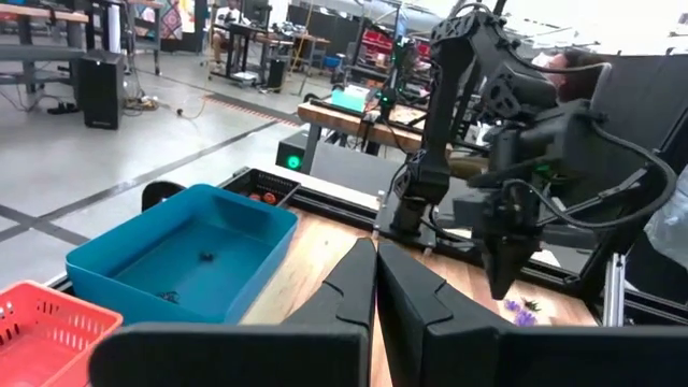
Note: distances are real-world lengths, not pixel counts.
The distance of the spot at (662,114) from the spot at (381,339) is about 3.2 m.
The segment joining the spot at (376,140) and the spot at (350,196) has a length of 0.9 m.
The range from the camera to the spot at (662,114) is 2.6 m.
Subtracting the depth of the spot at (387,205) from that of the spot at (67,97) gives 2.6 m.
In this image, the depth of the spot at (381,339) is roughly 0.5 m.
Seen from the camera, the spot at (376,140) lies further off than the spot at (350,196) by about 0.9 m.
The spot at (146,120) appears at a camera distance of 3.5 m.
